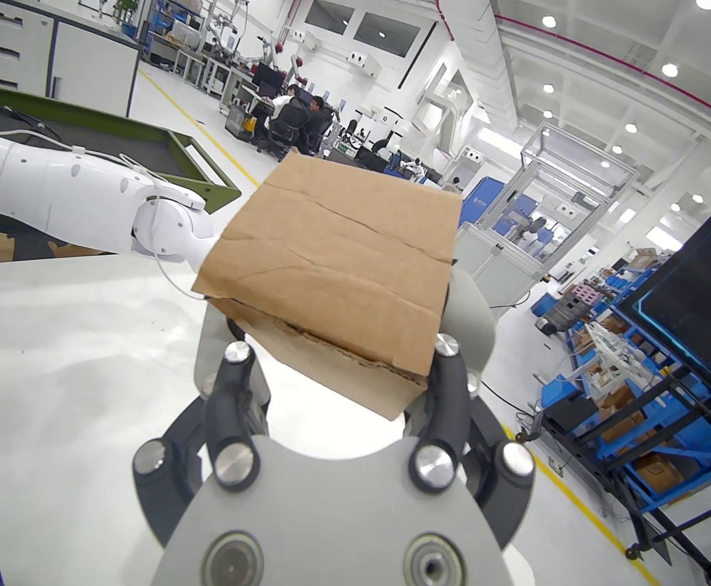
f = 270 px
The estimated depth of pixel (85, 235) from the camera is 32.4 cm.
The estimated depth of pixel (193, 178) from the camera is 65.9 cm.
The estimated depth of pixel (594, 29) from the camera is 378.7 cm.
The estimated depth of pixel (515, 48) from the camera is 523.0 cm.
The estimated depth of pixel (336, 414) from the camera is 52.5 cm.
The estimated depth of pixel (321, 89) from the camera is 655.0 cm.
